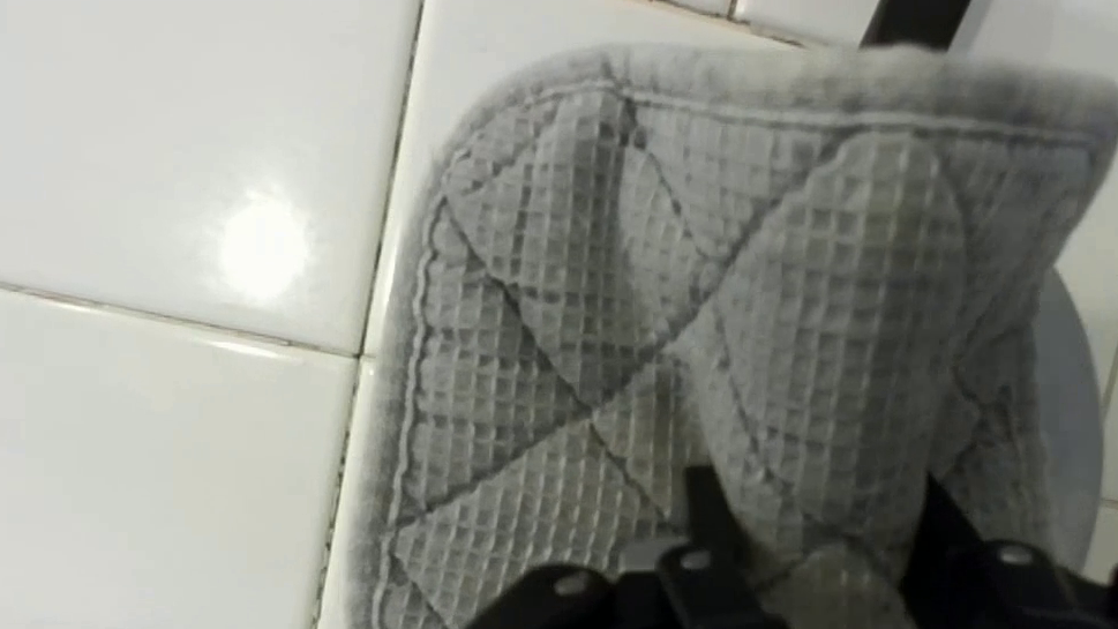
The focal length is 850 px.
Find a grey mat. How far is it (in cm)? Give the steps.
Location: (618, 367)
Endpoints: (378, 383), (1040, 386)
Size in pixels = √((1040 − 378)² + (386 − 383)²) = 662 px
Real size ≈ 12.2 cm
Distance = focal length × real size / size in pixels = 850 × 12.2 / 662 = 15.7 cm
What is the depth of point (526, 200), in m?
0.146
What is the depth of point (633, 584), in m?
0.128
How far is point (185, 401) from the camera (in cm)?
23.1
